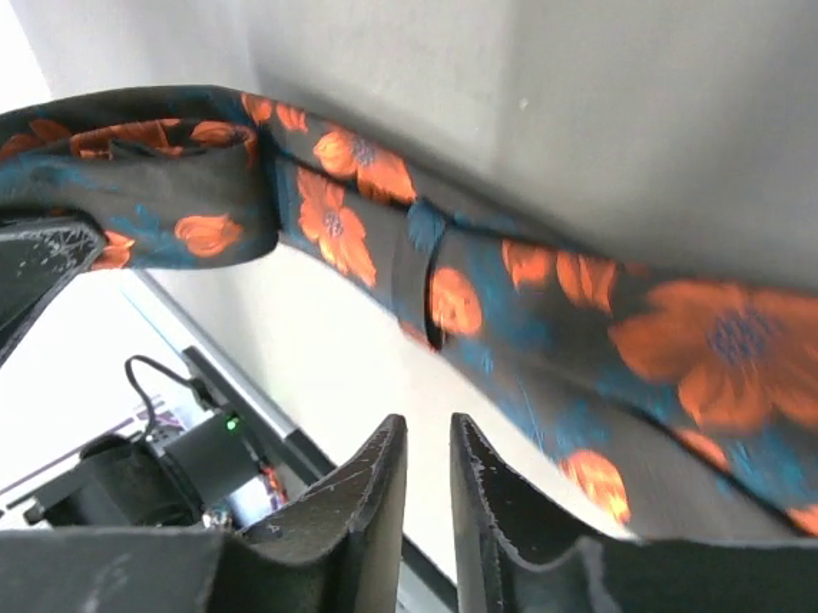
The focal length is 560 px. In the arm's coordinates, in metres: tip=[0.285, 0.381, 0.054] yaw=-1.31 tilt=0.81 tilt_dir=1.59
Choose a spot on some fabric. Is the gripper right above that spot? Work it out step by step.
Fabric: at (706, 407)
Going straight down, the gripper lands at: (493, 376)
Error right in the image ≈ 0.056 m
Error up in the image ≈ 0.031 m, after correcting for the viewing angle (in raw pixels, the point is below the landing spot)
Image right, in the arm's axes = (cos(yaw), sin(yaw)) = (cos(-1.31), sin(-1.31)) = (0.258, -0.966)
Image up, in the arm's axes = (-sin(yaw), cos(yaw)) = (0.966, 0.258)
Move = error right × image right + error up × image up = 0.056 × (0.258, -0.966) + 0.031 × (0.966, 0.258) = (0.044, -0.046) m
New position = tip + move = (0.285, 0.381) + (0.044, -0.046) = (0.329, 0.335) m
Distance to move = √(0.044² + (-0.046)²) = 0.064 m
Lined up (within 0.02 m)? 0.064 ≥ 0.02, so no
